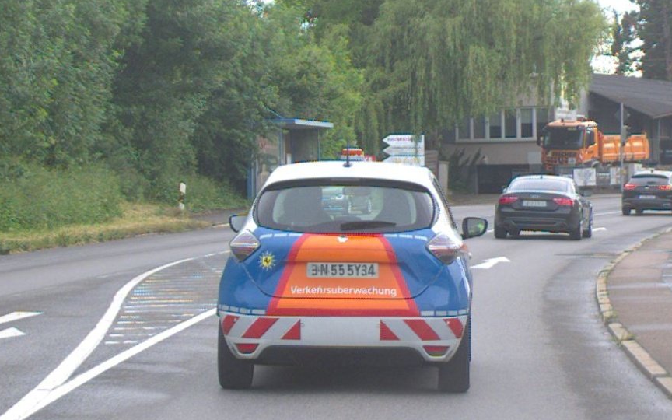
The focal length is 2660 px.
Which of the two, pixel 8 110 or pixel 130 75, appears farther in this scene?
pixel 130 75

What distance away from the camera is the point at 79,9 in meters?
58.4

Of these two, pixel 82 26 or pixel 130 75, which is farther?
pixel 130 75

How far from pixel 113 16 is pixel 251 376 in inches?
2014

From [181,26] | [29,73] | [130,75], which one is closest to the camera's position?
[29,73]

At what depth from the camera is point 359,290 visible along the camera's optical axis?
1690cm

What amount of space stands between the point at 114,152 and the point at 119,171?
117 centimetres

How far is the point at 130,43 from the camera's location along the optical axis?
2756 inches

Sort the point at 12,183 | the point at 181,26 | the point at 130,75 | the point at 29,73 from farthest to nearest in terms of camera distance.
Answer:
the point at 181,26 → the point at 130,75 → the point at 29,73 → the point at 12,183

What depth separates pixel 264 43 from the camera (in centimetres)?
7449

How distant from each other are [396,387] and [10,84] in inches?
1560

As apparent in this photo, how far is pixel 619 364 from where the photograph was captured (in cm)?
2040

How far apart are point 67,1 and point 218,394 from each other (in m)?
44.0

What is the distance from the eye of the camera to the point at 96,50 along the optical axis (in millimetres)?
65415

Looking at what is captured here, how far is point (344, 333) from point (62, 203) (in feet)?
126

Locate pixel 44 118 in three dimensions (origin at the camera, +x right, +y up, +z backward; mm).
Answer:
(-6188, 1936, -56667)

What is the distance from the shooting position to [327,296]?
55.7ft

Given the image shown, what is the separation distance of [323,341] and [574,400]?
1745mm

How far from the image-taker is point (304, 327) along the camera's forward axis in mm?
16878

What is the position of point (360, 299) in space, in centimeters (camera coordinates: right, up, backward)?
(15, -57, -1688)

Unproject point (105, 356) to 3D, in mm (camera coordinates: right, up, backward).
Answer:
(-1755, -1111, -20300)

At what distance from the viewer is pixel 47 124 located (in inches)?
2239
